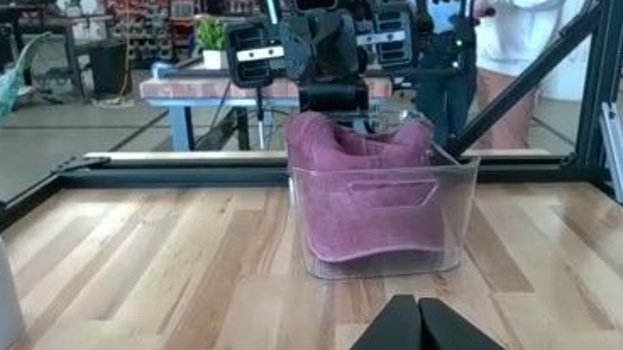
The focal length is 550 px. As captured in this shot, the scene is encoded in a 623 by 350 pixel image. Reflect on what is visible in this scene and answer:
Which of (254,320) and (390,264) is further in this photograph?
(390,264)

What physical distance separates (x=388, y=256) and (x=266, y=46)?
24.6cm

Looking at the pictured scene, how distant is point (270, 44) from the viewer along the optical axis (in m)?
0.58

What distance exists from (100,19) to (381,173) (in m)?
4.47

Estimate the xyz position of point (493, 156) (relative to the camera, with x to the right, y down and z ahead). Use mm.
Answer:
(277, -29, 814)

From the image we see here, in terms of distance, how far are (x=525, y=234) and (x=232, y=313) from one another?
13.03 inches

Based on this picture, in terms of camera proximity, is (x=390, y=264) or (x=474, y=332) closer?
(x=474, y=332)

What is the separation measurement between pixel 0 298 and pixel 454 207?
36.7 centimetres

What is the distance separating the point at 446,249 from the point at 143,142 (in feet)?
12.19

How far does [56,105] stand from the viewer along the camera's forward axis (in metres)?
4.92

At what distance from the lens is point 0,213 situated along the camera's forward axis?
2.168ft

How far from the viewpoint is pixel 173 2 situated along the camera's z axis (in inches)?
174.28

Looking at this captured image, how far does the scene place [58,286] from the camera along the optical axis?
20.30 inches

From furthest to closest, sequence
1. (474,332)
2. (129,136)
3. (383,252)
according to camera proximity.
1. (129,136)
2. (383,252)
3. (474,332)

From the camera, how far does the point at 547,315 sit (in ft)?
1.39

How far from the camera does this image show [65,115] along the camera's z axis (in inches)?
184.65

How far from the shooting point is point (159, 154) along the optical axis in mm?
892

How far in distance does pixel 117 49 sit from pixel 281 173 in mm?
4167

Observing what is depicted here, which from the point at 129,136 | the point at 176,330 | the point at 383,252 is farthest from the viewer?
the point at 129,136

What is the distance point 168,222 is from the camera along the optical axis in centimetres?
65.5

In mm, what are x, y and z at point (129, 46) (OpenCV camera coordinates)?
(-1390, -981, 4557)

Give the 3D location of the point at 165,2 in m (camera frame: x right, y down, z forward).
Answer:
(-1.084, -1.288, 4.437)

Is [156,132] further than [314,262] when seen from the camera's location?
Yes
